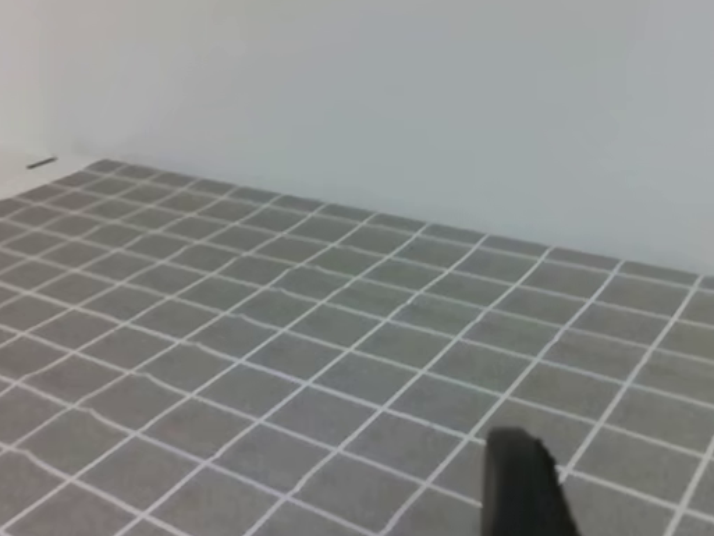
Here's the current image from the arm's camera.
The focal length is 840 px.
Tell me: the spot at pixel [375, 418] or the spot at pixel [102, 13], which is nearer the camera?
The spot at pixel [375, 418].

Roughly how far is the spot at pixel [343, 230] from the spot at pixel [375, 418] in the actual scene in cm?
24 cm.

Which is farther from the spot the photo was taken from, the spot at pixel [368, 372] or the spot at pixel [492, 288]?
The spot at pixel [492, 288].

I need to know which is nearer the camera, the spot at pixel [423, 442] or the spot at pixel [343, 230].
The spot at pixel [423, 442].

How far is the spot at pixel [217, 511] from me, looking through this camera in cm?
35 cm.

